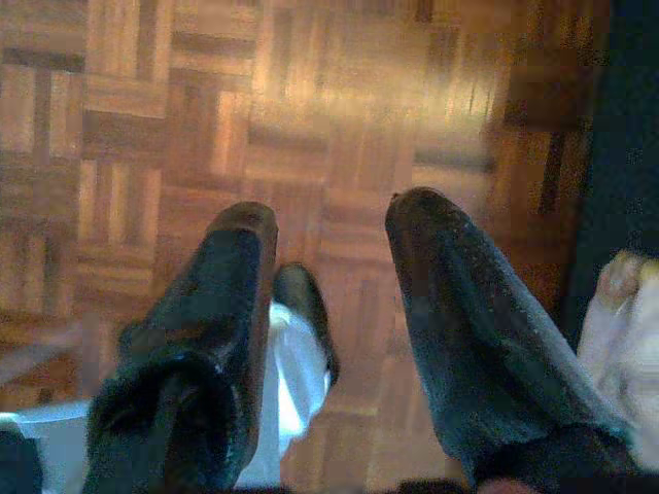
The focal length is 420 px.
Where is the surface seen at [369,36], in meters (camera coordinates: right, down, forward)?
(0.061, -0.306, 0.613)

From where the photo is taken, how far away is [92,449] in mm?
63

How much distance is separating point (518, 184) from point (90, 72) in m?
0.675

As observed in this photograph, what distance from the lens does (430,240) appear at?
74 mm

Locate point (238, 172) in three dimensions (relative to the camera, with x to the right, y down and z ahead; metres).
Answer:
(-0.139, -0.109, 0.642)

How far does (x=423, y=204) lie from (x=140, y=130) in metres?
0.655

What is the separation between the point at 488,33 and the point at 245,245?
0.668 m

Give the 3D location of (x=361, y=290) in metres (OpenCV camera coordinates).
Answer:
(0.053, 0.075, 0.653)

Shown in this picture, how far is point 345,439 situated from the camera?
67.8 cm

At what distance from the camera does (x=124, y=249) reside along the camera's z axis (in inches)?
25.84

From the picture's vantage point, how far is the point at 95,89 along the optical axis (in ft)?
2.073

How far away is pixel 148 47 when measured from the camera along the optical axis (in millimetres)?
625

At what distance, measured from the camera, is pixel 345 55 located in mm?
617

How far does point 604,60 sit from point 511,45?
0.132m

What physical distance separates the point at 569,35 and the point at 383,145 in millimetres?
315

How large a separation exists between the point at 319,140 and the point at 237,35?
19.9 cm

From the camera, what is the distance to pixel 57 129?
0.641m

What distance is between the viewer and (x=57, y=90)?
63.4 cm
